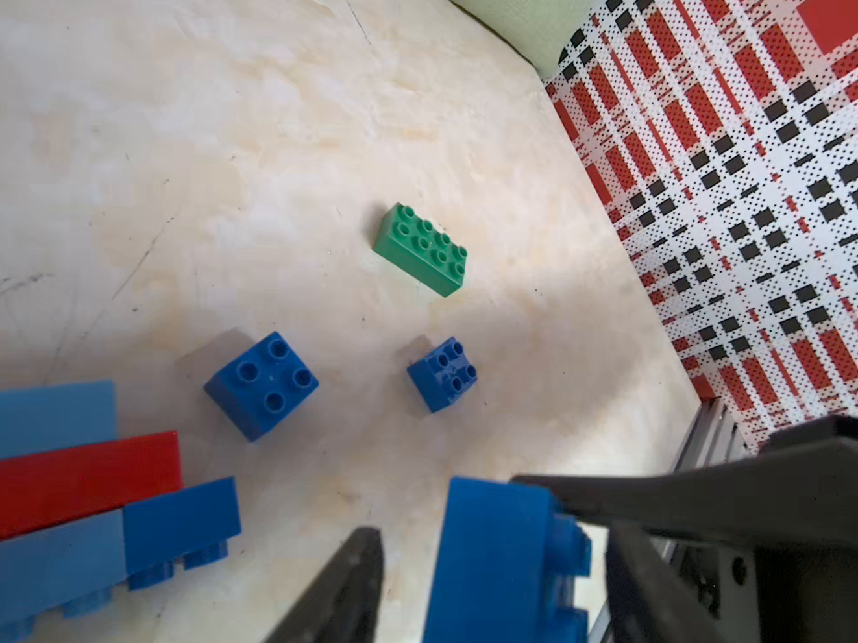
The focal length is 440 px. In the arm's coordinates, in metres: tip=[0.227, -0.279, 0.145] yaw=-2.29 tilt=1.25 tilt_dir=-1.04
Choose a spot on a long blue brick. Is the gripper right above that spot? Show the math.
Long blue brick: at (496, 588)
Where the gripper would land: (254, 597)
Error right in the image ≈ -0.012 m, after correcting for the viewing angle (in raw pixels, the point is right of the landing spot)
Error up in the image ≈ -0.009 m, after correcting for the viewing angle (in raw pixels, the point is above the landing spot)
Image right, in the arm's axes = (cos(yaw), sin(yaw)) = (cos(-2.29), sin(-2.29)) = (-0.659, -0.752)
Image up, in the arm's axes = (-sin(yaw), cos(yaw)) = (0.752, -0.659)
Move = error right * image right + error up * image up = -0.012 * (-0.659, -0.752) + (-0.009) * (0.752, -0.659) = (0.001, 0.015) m
Goal = tip + move = (0.227, -0.279) + (0.001, 0.015) = (0.228, -0.264) m
Length of the move = sqrt(0.001^2 + 0.015^2) = 0.015 m
Lined up (within 0.02 m)? 0.015 < 0.02, so yes
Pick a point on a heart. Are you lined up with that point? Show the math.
Heart: at (17, 507)
Where the gripper would land: (254, 597)
Error right in the image ≈ -0.079 m
Error up in the image ≈ 0.013 m
Image right, in the arm's axes = (cos(yaw), sin(yaw)) = (cos(-2.29), sin(-2.29)) = (-0.659, -0.752)
Image up, in the arm's axes = (-sin(yaw), cos(yaw)) = (0.752, -0.659)
Move = error right * image right + error up * image up = -0.079 * (-0.659, -0.752) + 0.013 * (0.752, -0.659) = (0.062, 0.051) m
Goal = tip + move = (0.227, -0.279) + (0.062, 0.051) = (0.289, -0.228) m
Length of the move = sqrt(0.062^2 + 0.051^2) = 0.080 m
Lined up (within 0.02 m)? 0.080 >= 0.02, so no
